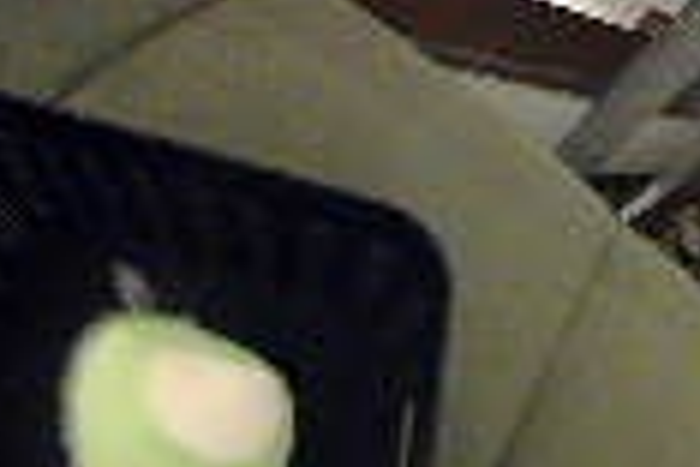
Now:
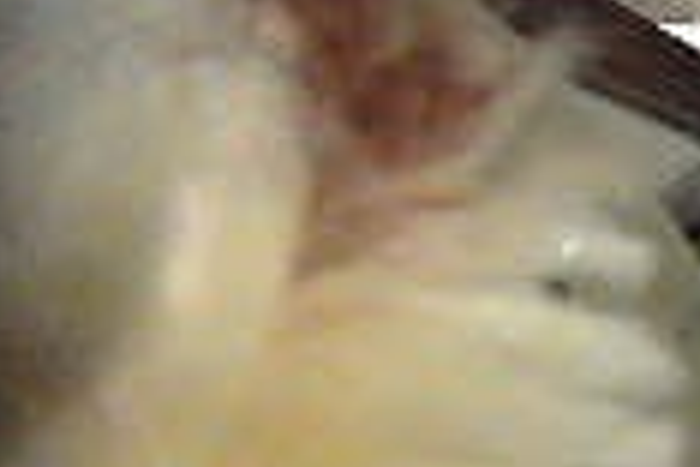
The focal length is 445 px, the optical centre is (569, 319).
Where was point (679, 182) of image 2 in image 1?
[569, 139]
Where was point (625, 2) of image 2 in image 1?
out of view
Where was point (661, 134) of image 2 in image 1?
[539, 96]
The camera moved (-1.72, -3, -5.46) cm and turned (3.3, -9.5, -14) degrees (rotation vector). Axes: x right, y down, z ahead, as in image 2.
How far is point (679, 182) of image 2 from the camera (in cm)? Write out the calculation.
Same point in image 1: (569, 139)
Lens distortion: small
Without the rotation = (569, 139) rotated by (-3.3, 9.5, 14) degrees = (683, 179)
Disparity in x = 683 - 679 = 4 px, too small to triangulate
Depth ~ 554.4 cm
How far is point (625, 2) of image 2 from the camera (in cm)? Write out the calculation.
Same point in image 1: out of view, so can't triangulate
Depth ~ 447.1 cm
